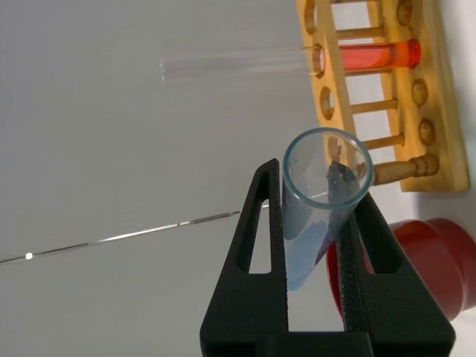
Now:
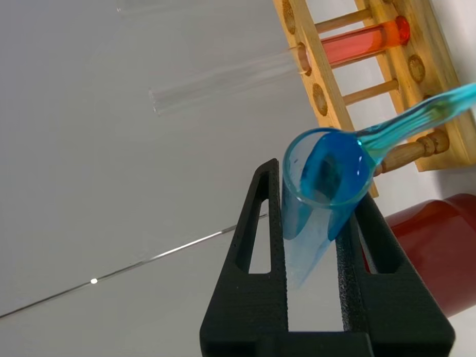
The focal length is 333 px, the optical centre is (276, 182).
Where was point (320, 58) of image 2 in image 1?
[335, 62]
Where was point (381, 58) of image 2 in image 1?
[385, 76]
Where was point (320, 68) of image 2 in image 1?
[335, 71]
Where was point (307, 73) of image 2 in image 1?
[318, 75]
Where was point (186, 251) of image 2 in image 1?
[152, 235]
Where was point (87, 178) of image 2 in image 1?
[58, 143]
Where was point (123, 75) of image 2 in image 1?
[116, 43]
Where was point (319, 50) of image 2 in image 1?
[336, 54]
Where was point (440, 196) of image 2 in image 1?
[419, 217]
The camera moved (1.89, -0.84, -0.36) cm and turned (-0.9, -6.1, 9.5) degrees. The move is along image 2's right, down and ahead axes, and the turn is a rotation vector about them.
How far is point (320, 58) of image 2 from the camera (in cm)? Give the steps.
Same point in image 1: (335, 62)
Lens distortion: small
Corrected for the turn = (335, 62) rotated by (0.9, 6.1, -9.5) degrees = (351, 42)
Parallax in x = 351 - 320 = 31 px
Pixels from centre = 351 - 276 = 75 px
Depth = (focal length * move right - pixels from centre * move ahead) / parallax = (333 * 1.89 - 75 * (-0.36)) / 31 = (629.37 - (-27)) / 31 = 656.37 / 31 = 21.2 cm
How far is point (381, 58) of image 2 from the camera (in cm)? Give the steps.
Same point in image 1: (385, 76)
Lens distortion: small
Corrected for the turn = (385, 76) rotated by (0.9, 6.1, -9.5) degrees = (406, 46)
Parallax in x = 406 - 381 = 25 px
Pixels from centre = 406 - 276 = 130 px
Depth = (focal length * move right - pixels from centre * move ahead) / parallax = (333 * 1.89 - 130 * (-0.36)) / 25 = (629.37 - (-46.8)) / 25 = 676.17 / 25 = 27.0 cm
